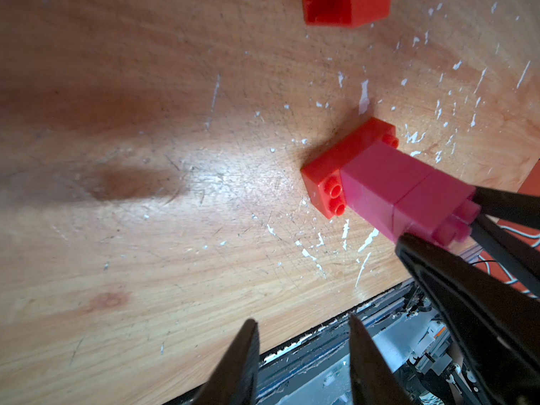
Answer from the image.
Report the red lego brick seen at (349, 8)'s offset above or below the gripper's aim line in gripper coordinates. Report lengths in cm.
Up 10.5 centimetres.

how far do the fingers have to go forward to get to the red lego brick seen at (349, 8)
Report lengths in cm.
4.0 centimetres.

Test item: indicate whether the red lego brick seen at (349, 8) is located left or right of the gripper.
Right.

